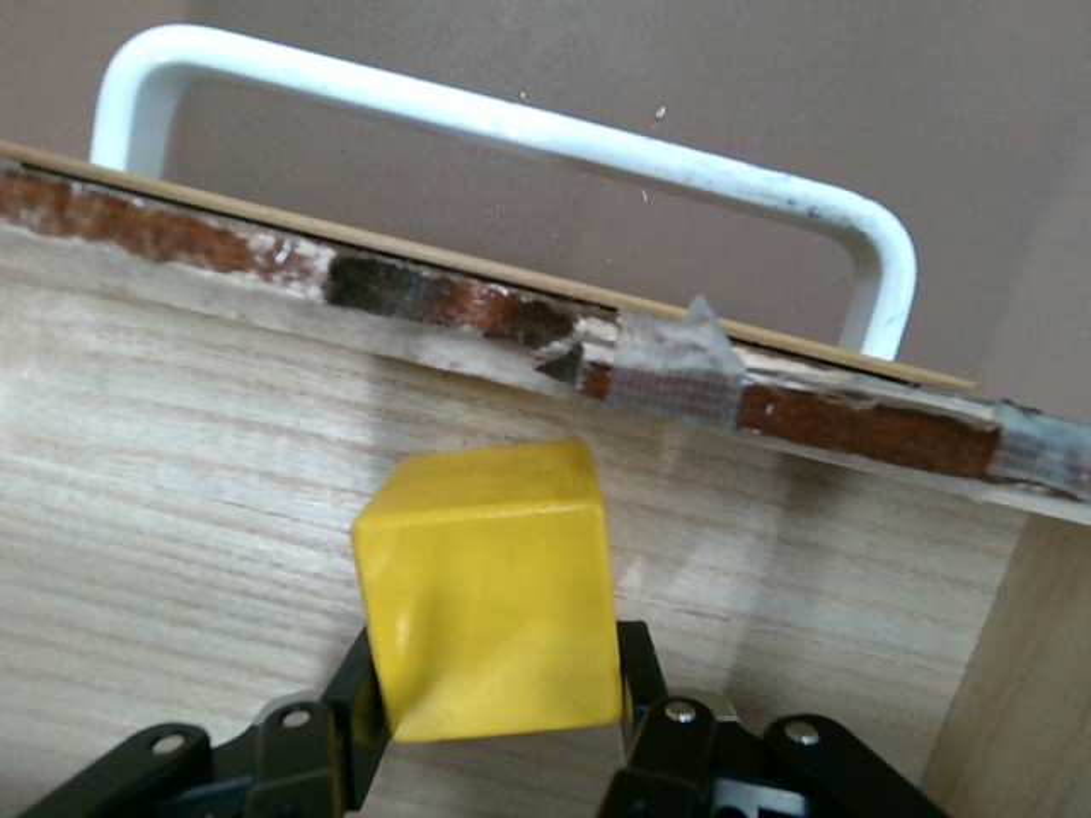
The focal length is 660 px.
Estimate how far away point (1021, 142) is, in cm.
26.0
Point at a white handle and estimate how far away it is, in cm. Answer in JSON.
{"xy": [154, 69], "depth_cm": 12.4}
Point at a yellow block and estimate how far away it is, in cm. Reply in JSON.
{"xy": [483, 554], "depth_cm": 12.4}
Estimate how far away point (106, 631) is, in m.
0.179
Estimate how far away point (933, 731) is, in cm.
18.0
